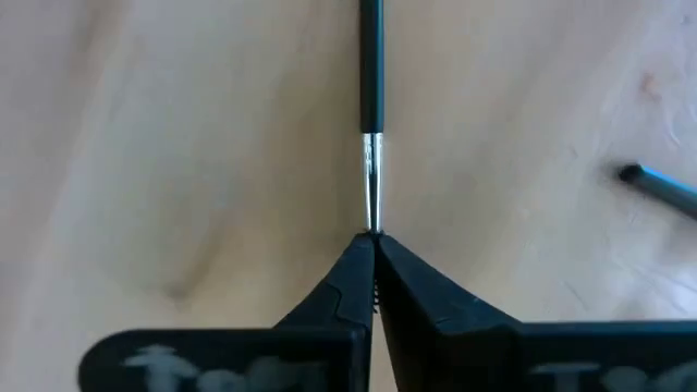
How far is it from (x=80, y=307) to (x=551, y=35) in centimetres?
15.5

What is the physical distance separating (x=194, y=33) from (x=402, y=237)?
0.079m

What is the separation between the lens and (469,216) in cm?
10.5

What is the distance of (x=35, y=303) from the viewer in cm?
10.2

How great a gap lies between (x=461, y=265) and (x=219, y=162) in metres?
0.077

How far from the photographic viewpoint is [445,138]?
0.100 m

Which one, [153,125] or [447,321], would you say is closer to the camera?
[447,321]

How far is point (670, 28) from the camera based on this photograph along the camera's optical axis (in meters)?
0.099

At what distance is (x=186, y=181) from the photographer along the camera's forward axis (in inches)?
3.85

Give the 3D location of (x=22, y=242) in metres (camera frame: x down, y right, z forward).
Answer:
(0.014, -0.091, 0.098)

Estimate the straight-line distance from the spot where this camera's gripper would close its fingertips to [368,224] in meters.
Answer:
0.012

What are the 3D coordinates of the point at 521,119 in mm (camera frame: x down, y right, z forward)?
(-21, 50, 101)

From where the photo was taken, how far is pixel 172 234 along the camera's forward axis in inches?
3.96

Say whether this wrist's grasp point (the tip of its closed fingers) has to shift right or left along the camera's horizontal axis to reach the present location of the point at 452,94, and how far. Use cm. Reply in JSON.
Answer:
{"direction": "right", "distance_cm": 1.9}

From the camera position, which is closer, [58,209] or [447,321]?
[447,321]

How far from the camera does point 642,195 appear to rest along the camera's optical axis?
108 mm

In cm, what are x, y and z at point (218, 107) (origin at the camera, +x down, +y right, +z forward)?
(-2.3, -3.4, 9.4)

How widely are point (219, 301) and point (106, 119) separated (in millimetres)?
59

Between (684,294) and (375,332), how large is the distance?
0.103m

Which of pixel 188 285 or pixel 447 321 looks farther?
pixel 188 285

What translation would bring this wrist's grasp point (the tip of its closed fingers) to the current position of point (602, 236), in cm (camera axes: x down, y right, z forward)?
(-0.5, 7.0, 0.1)

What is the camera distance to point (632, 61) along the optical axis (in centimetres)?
10.0

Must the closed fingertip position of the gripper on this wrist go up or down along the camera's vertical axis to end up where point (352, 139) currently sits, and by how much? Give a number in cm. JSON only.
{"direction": "up", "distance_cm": 3.3}

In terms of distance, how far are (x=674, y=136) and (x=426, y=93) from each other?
0.078 metres

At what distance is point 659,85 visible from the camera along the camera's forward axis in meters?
0.102
